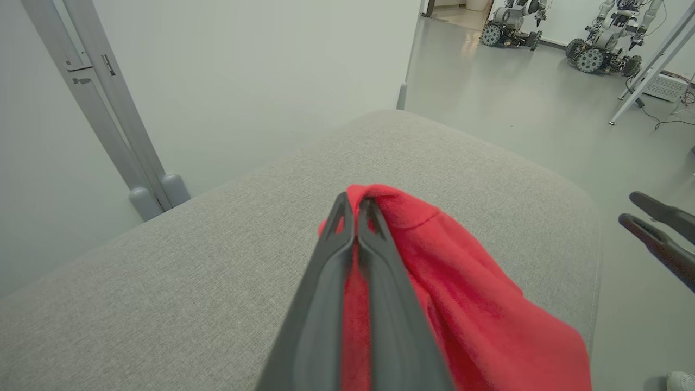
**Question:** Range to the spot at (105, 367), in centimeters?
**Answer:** Roughly 20 cm.

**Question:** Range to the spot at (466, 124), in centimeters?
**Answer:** Roughly 224 cm.

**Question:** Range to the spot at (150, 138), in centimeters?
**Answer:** Roughly 53 cm.

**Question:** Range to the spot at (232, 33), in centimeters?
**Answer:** Roughly 55 cm.

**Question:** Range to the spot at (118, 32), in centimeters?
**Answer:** Roughly 41 cm.

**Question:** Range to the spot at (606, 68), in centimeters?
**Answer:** Roughly 345 cm.

